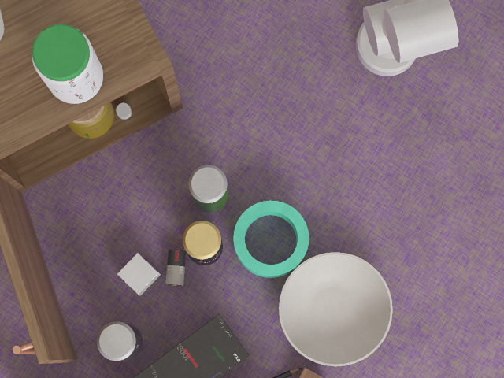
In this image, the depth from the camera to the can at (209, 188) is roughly 1.85 metres.
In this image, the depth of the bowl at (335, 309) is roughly 1.96 metres.
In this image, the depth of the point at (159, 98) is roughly 1.99 metres.
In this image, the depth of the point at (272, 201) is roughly 1.94 metres.
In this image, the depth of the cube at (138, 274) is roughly 1.93 metres.
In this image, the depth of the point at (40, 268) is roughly 1.89 metres.
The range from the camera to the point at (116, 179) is 1.99 metres.
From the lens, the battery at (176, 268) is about 1.95 metres away.
